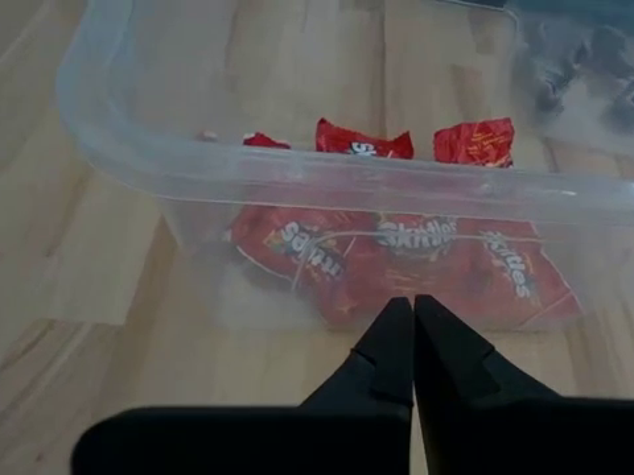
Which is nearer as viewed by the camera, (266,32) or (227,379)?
(227,379)

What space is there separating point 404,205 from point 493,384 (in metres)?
0.087

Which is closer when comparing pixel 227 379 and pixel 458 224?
pixel 458 224

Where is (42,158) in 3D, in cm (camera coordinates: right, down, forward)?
(-16.7, -4.8, 28.0)

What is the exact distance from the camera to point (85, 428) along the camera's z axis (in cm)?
20.1

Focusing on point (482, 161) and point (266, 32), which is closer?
point (482, 161)

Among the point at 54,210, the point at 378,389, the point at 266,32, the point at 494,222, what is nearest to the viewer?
the point at 378,389

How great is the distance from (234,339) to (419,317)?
0.524 feet

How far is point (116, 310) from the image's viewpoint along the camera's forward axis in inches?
9.15

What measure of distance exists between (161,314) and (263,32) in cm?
26.6

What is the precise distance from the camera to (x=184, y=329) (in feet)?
0.756

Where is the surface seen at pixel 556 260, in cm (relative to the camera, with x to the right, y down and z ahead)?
(11.3, 1.1, 19.1)

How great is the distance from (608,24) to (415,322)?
58.4 centimetres

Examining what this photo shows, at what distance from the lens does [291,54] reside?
14.50 inches

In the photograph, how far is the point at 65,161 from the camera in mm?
281

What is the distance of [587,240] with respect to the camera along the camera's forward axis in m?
0.177

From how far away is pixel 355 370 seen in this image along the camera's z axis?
6.7 centimetres

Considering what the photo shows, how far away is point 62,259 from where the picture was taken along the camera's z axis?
245mm

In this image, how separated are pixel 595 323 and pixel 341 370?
0.259 m

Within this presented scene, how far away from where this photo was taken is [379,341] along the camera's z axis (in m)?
0.077

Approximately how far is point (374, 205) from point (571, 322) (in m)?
0.187

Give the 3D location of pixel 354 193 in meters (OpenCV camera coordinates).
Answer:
(0.012, -0.014, 0.136)

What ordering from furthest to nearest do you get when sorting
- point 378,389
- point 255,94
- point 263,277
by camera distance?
point 255,94, point 263,277, point 378,389
